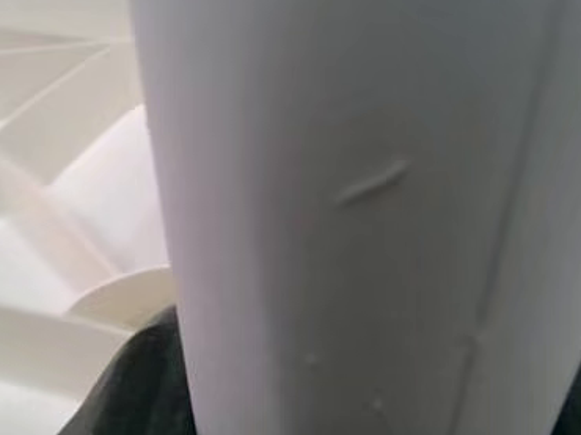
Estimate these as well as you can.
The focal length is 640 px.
Tell me how far into the scene pixel x=476, y=214 sits, measured from the camera. Give it in inches. A rough figure will do. Answer in JSON.
Answer:
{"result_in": 2}
distance from camera to pixel x=407, y=113? Give it in inches. A rough figure will do. Answer in JSON.
Answer:
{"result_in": 2}
What's the camera's distance to pixel x=270, y=73? Give it in inches. A rough figure will do. Answer in JSON.
Answer:
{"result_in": 2}
How far off is pixel x=493, y=195 from whoever took this picture? Give it in inches. A rough figure will do. Answer in JSON.
Answer:
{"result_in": 2}
Checking: how far is pixel x=531, y=208 from my camera right now? Give it in inches. A rough figure will do. Answer in JSON.
Answer:
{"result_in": 2}
